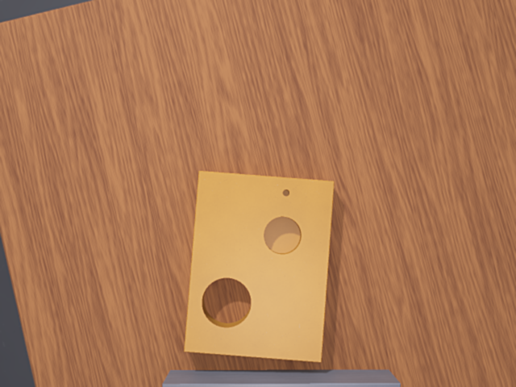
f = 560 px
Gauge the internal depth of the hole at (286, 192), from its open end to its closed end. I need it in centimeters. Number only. 0.8
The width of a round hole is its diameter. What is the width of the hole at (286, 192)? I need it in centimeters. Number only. 0.5
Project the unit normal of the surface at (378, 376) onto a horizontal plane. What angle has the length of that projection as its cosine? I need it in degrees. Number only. 0
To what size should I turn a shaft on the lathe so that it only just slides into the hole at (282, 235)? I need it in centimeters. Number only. 2.7
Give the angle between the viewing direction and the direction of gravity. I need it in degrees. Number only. 3
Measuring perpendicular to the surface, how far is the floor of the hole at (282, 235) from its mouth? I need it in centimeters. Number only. 1.2
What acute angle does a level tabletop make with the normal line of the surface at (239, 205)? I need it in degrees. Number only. 90
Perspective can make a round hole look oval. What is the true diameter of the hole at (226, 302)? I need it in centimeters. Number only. 3.6
